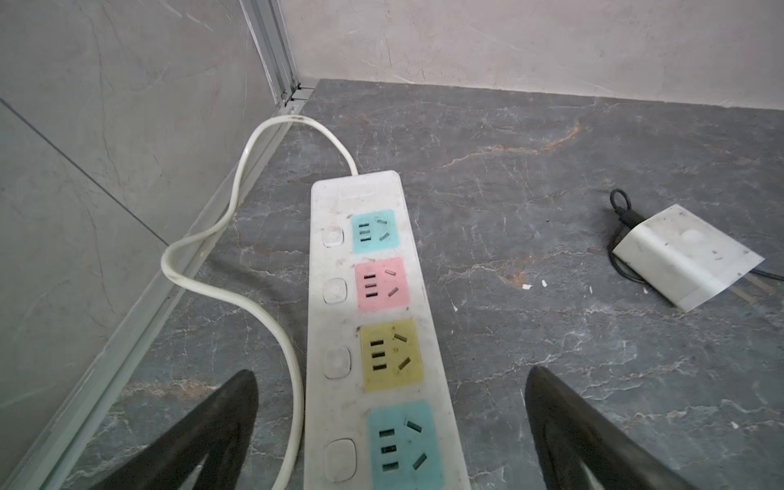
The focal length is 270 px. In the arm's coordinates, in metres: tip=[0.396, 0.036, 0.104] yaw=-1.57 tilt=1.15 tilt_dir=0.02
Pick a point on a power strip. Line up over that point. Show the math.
Power strip: pixel (382, 439)
Going straight down, the gripper lands at: (395, 419)
Error right in the picture ≈ -0.007 m
Error up in the picture ≈ -0.008 m
Picture right, in the arm's axes = (cos(yaw), sin(yaw)) = (cos(-1.57), sin(-1.57)) = (0.001, -1.000)
Picture up, in the arm's axes = (-sin(yaw), cos(yaw)) = (1.000, 0.001)
Move = error right * picture right + error up * picture up = -0.007 * (0.001, -1.000) + (-0.008) * (1.000, 0.001) = (-0.008, 0.007) m
Target = tip + move = (0.396, 0.036) + (-0.008, 0.007) = (0.388, 0.043) m
Length of the move = sqrt((-0.008)^2 + 0.007^2) = 0.011 m
Lined up before the move (within 0.02 m)? 0.011 < 0.02, so yes
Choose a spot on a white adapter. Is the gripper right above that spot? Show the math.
White adapter: pixel (690, 261)
Going straight down, the gripper lands at: (395, 419)
Error right in the picture ≈ 0.199 m
Error up in the picture ≈ 0.079 m
Picture right, in the arm's axes = (cos(yaw), sin(yaw)) = (cos(-1.57), sin(-1.57)) = (0.001, -1.000)
Picture up, in the arm's axes = (-sin(yaw), cos(yaw)) = (1.000, 0.001)
Move = error right * picture right + error up * picture up = 0.199 * (0.001, -1.000) + 0.079 * (1.000, 0.001) = (0.079, -0.199) m
Target = tip + move = (0.396, 0.036) + (0.079, -0.199) = (0.475, -0.163) m
Length of the move = sqrt(0.079^2 + (-0.199)^2) = 0.214 m
Lined up (within 0.02 m)? 0.214 >= 0.02, so no
